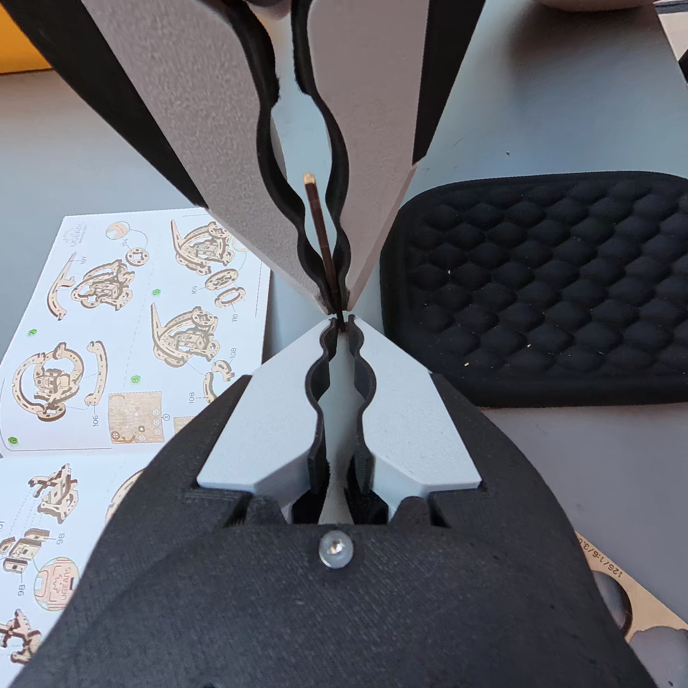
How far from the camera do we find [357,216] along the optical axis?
8.9 centimetres

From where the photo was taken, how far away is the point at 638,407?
0.144m

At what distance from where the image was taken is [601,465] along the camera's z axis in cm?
13.8

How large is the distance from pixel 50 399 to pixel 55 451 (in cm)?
2.8

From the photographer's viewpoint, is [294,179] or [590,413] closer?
[590,413]

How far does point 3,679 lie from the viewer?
0.121m

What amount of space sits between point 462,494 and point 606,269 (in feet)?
0.499

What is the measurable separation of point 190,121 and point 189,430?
0.243 ft

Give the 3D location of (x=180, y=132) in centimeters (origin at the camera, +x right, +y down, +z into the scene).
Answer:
(-3.8, -4.9, 6.8)

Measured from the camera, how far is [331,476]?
0.144m

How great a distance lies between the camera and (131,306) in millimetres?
167

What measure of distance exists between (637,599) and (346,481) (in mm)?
128

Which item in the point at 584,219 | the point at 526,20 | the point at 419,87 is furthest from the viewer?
the point at 526,20

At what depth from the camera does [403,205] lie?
0.167m

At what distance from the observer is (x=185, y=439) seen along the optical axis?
7.4cm

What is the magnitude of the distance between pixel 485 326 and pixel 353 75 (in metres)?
0.114

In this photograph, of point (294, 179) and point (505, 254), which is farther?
point (294, 179)

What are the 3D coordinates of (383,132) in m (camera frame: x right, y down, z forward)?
(0.010, -0.052, 0.073)

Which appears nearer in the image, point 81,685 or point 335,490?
point 81,685

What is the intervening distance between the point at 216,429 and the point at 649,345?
0.184m

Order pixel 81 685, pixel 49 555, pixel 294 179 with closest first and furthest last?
pixel 81 685, pixel 49 555, pixel 294 179

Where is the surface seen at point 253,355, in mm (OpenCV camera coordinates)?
(-47, 6, 154)

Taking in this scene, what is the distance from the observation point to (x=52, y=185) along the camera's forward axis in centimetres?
20.3
